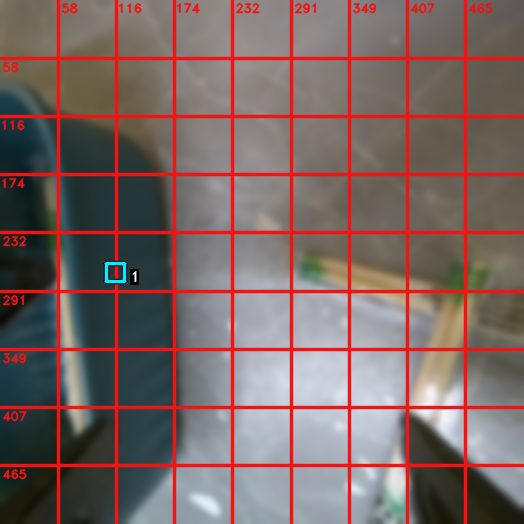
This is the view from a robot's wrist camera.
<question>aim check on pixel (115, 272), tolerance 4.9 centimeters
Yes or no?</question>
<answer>No</answer>
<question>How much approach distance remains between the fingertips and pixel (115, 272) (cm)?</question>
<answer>The approach-axis offset between the TCP and pixel (115, 272) is 6 centimeters.</answer>
